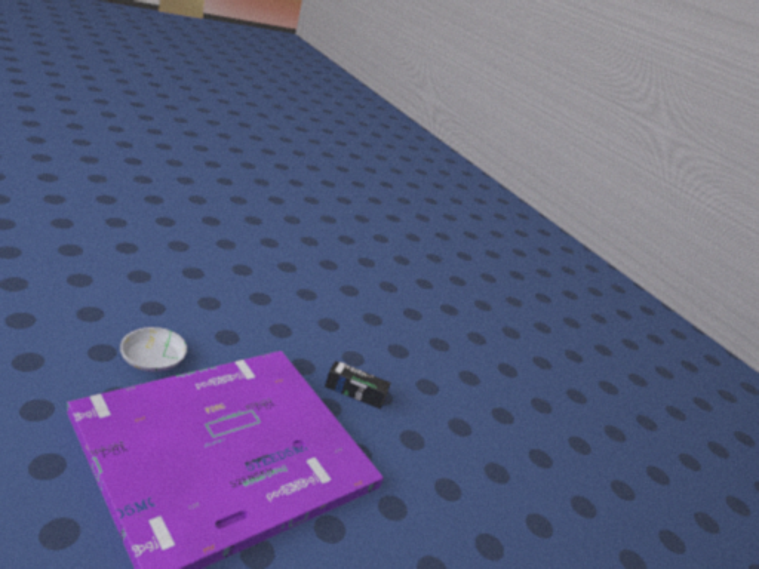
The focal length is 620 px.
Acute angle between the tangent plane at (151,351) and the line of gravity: 90 degrees
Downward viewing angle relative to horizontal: 30 degrees
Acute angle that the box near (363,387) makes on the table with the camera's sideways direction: 15 degrees
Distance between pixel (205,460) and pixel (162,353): 13 cm
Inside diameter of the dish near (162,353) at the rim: 5 cm
